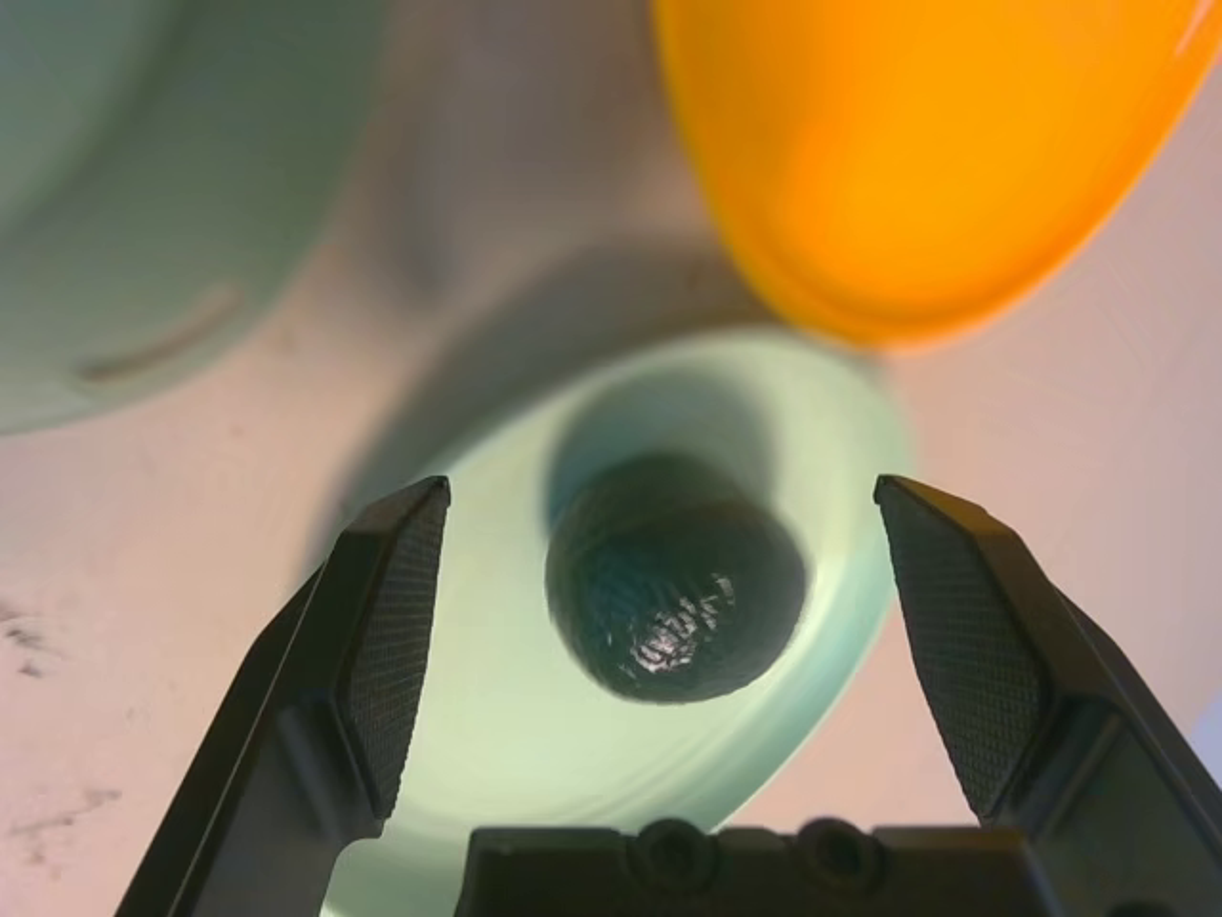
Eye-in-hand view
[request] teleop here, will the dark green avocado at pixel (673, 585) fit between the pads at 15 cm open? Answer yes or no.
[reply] Yes.
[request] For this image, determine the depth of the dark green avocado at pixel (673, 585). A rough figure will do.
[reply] 0.17 m.
